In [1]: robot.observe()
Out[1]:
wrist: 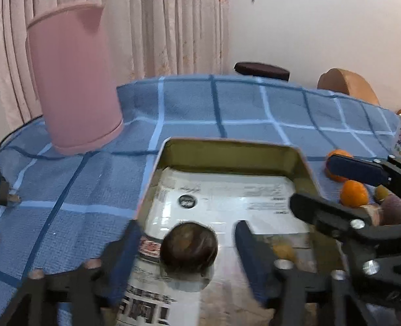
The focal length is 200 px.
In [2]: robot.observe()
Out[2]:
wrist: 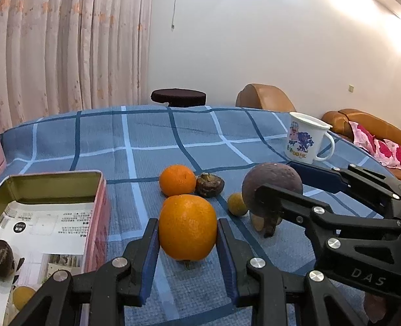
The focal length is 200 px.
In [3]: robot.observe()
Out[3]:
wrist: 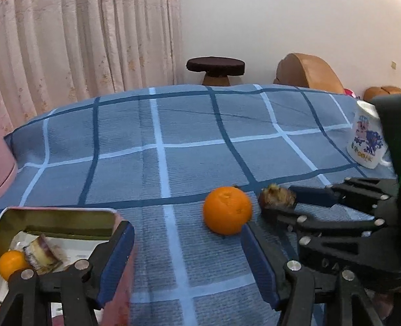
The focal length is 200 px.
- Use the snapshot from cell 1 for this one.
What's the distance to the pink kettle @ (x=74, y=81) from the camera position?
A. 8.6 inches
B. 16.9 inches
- A
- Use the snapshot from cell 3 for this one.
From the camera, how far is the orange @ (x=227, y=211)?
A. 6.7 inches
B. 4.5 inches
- A
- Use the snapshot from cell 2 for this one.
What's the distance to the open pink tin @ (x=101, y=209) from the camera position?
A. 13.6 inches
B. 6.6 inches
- B
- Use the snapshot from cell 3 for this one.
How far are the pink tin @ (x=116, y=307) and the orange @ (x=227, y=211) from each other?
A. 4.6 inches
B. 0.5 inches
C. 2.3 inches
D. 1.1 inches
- A
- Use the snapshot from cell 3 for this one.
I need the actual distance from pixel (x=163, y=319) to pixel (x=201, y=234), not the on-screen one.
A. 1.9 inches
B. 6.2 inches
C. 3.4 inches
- C
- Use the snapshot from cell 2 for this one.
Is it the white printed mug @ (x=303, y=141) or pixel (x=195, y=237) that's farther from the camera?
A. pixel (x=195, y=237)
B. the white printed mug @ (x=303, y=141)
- B
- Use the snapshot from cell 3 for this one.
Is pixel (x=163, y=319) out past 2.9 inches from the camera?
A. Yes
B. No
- A
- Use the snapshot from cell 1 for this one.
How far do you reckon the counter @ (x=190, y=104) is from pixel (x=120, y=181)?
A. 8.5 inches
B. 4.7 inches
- A
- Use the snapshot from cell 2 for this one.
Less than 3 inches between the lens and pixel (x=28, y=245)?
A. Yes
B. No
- B
